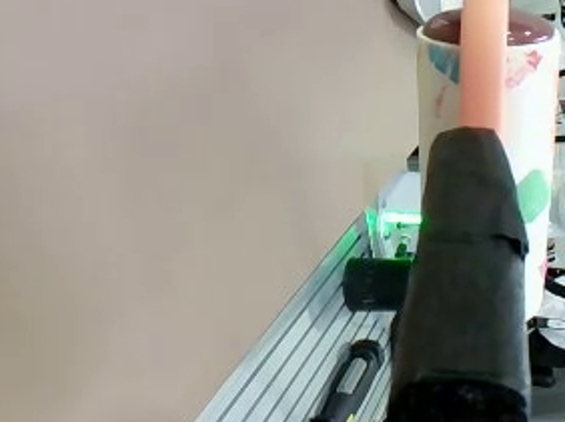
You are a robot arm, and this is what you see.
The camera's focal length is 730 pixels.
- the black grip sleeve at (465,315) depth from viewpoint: 9.9 centimetres
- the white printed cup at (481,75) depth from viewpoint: 16.3 centimetres
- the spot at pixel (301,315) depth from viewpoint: 88.9 centimetres
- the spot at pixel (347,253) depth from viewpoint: 103.7 centimetres
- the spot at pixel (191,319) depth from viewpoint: 41.2 centimetres
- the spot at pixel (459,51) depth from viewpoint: 16.9 centimetres
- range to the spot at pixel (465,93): 16.5 centimetres
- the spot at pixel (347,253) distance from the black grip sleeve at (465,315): 94.2 centimetres
